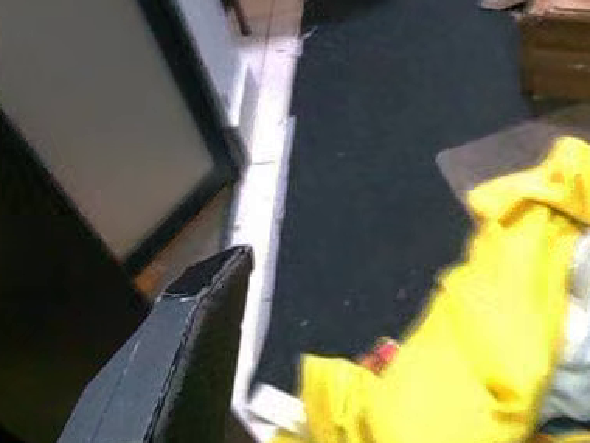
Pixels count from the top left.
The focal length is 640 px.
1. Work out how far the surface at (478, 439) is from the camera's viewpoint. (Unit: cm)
Around 22.6 cm.
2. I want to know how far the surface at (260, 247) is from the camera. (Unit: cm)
Approximately 95.7 cm.
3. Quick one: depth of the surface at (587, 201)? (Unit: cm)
That's 28.1 cm.
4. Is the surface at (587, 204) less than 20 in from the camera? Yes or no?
yes
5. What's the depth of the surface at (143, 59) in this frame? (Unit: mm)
Roughly 907 mm.
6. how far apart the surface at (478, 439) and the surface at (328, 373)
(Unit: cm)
Around 7.7 cm.
